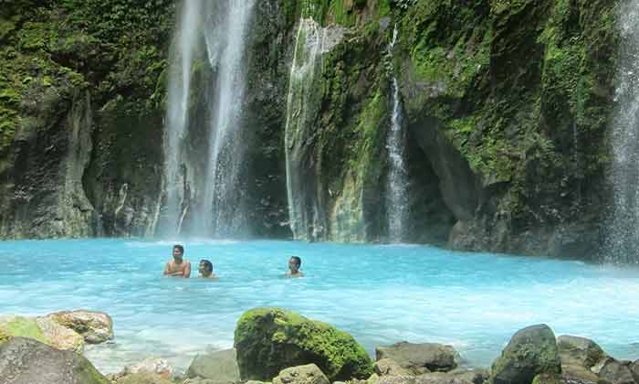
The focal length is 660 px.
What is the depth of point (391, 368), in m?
5.502
